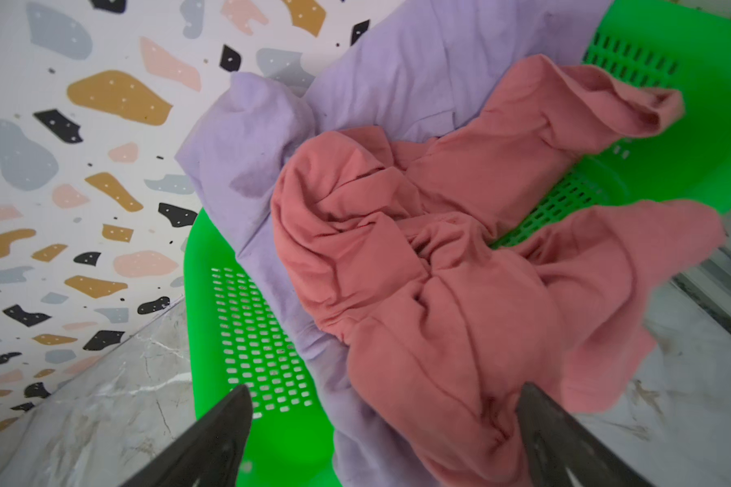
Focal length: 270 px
Query: Is the cloth located at 457,319 positioned to the left or right of the gripper in this frame?
Result: right
Query: With respect to the gripper, is the green basket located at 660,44 located on the left or on the right?
Result: It's right for the green basket.
Query: What forward distance along the approach axis separates the fingertips from the green basket?
Result: About 13.4 cm along the axis.
Query: Am I supposed to move up or down in my camera frame to point at the green basket?
Result: Up, in its own frame.
Query: vertical distance from gripper axis to the cloth located at 457,319 (tool frame)?
Result: Around 0.8 cm up, I think.
